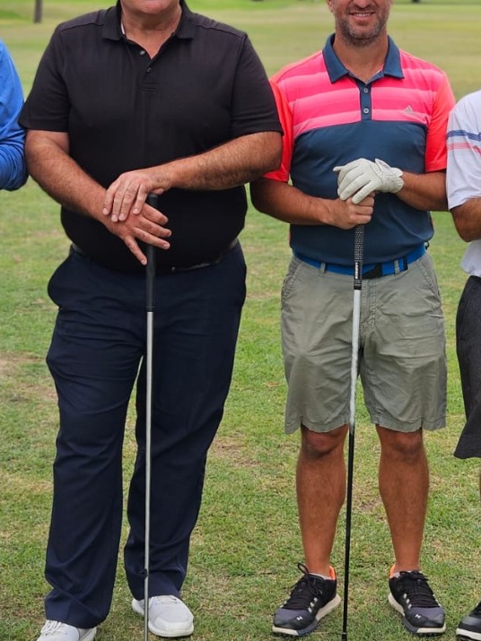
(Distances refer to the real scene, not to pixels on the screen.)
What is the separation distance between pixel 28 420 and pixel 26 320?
193cm

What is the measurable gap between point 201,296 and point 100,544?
0.91 m

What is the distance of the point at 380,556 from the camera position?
4.99 meters

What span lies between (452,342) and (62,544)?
424 cm

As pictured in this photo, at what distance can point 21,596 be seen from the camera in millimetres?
4647

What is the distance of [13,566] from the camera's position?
488 centimetres

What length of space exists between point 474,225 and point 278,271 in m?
5.72

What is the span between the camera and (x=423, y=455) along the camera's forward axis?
4.51m

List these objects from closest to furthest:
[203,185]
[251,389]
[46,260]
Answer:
1. [203,185]
2. [251,389]
3. [46,260]

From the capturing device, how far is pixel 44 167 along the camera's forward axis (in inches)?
162

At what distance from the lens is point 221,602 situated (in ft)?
15.1

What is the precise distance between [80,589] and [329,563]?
3.18 feet

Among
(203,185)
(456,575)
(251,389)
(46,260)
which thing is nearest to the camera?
(203,185)

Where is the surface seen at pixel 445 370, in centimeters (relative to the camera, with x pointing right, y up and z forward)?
(72, -18, 443)

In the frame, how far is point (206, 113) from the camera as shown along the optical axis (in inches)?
161

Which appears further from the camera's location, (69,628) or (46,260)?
(46,260)

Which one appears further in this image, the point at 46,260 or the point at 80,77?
the point at 46,260

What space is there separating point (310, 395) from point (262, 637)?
84 cm

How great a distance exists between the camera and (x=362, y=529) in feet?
17.2

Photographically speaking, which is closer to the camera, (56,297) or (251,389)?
(56,297)

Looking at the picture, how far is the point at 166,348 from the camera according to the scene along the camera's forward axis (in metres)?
4.32

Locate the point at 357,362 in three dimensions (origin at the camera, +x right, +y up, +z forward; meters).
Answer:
(0.40, -0.14, 4.34)

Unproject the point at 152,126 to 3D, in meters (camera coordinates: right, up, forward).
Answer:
(-0.29, 0.63, 4.07)
